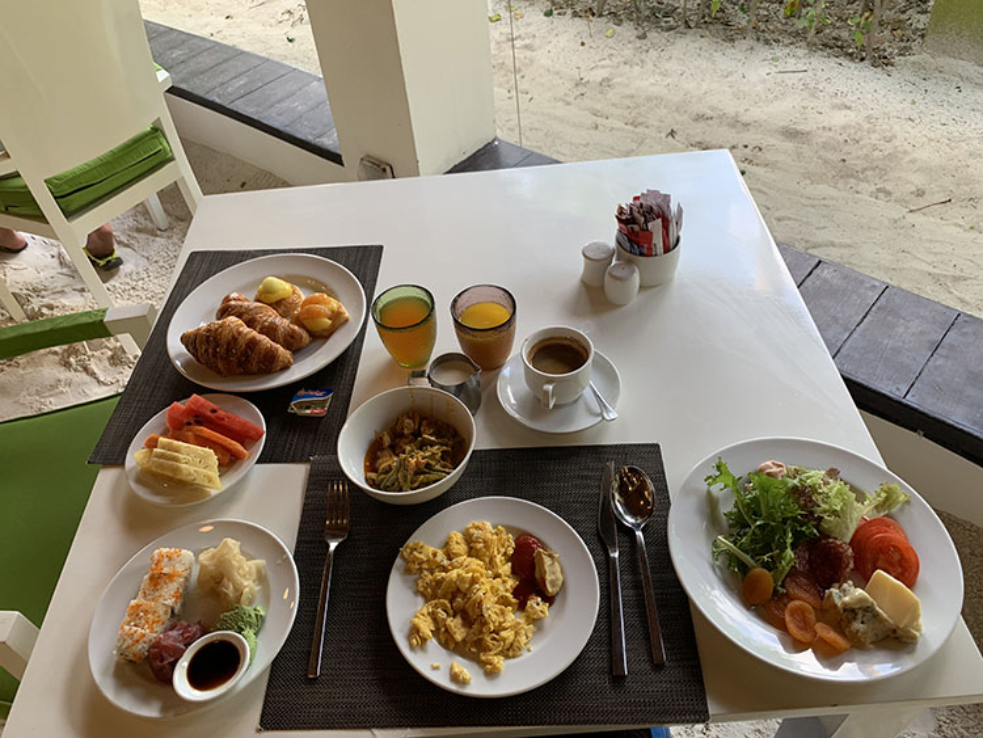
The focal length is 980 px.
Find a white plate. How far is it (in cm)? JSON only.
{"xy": [750, 624], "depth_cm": 91.5}
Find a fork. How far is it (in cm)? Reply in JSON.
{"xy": [333, 540], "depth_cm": 101.7}
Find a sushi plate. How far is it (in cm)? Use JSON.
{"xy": [197, 606], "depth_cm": 97.5}
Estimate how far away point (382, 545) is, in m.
1.015
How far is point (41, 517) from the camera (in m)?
1.328
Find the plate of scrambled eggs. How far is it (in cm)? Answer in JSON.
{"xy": [482, 604], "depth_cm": 92.7}
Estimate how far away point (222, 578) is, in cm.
97.2
